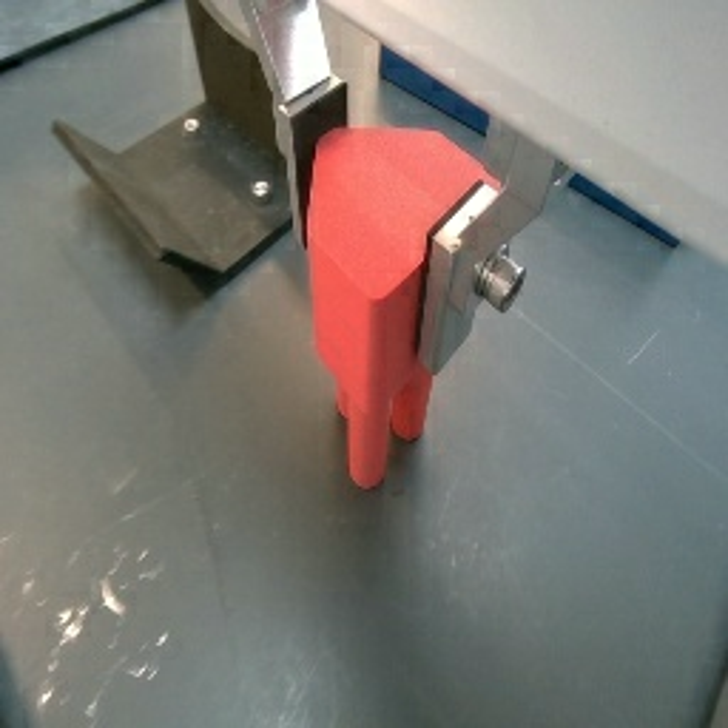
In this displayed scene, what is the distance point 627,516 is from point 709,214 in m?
0.158

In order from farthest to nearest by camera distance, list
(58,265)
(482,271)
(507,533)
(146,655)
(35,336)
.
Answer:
1. (58,265)
2. (35,336)
3. (507,533)
4. (146,655)
5. (482,271)

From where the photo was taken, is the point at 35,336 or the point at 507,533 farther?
the point at 35,336

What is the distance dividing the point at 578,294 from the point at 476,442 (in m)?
0.097

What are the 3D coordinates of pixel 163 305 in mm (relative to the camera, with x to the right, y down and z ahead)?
(-104, -24, 240)

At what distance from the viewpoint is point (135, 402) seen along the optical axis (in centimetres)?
21.3

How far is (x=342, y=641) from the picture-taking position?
0.542 feet

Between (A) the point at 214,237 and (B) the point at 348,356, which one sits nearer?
(B) the point at 348,356

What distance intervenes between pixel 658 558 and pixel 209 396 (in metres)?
0.203

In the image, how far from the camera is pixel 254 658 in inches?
6.40

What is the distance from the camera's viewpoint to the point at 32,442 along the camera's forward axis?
20.3cm

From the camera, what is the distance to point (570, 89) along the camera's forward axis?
0.066m

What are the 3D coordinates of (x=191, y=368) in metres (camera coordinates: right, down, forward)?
(-0.082, 0.002, 0.222)

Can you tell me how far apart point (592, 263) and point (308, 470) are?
0.612 feet

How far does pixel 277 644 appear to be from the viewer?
165mm

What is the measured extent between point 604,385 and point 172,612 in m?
0.209

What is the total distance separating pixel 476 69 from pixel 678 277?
0.238 m

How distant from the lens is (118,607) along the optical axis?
171 mm

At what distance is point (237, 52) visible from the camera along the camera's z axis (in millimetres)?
263

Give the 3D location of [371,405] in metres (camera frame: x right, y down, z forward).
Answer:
(0.005, 0.010, 0.148)

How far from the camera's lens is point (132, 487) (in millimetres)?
193

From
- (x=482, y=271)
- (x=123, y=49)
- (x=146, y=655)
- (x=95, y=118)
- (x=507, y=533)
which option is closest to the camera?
(x=482, y=271)

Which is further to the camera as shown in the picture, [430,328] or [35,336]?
[35,336]
